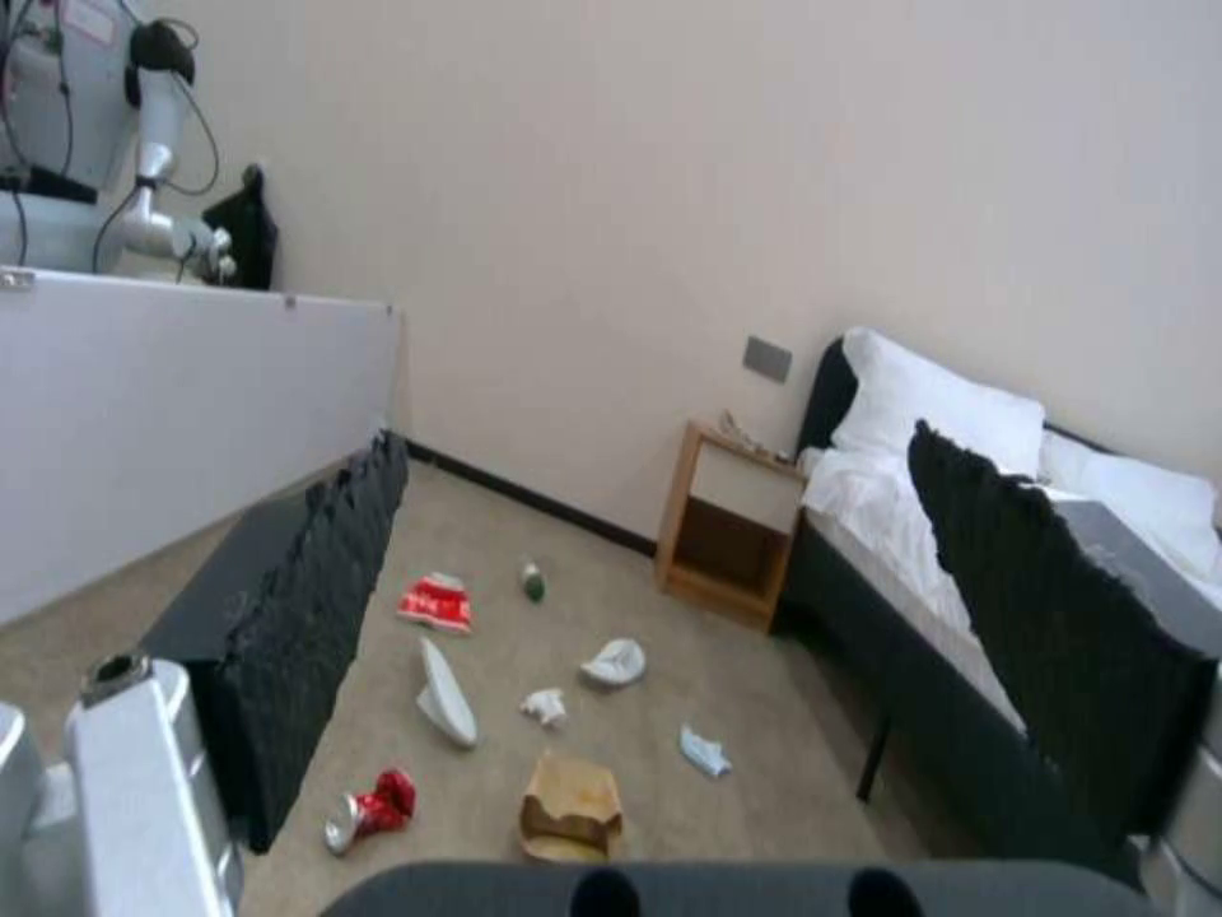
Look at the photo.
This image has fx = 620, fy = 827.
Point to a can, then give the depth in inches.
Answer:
(368, 808), 32.6 inches
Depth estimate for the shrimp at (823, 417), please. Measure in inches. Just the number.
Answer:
no shrimp visible
